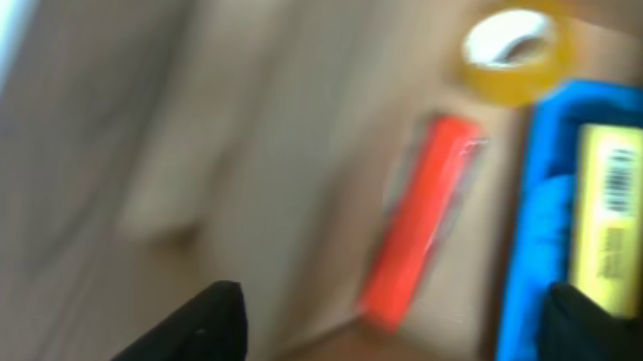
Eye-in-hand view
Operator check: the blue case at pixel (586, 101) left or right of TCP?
right

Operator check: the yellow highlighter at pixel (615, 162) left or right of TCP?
right

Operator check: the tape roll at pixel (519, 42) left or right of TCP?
right

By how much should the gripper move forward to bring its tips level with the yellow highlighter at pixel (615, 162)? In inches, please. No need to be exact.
approximately 5 in

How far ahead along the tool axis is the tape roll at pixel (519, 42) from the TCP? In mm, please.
approximately 173 mm

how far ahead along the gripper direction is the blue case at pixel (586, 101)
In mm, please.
approximately 165 mm

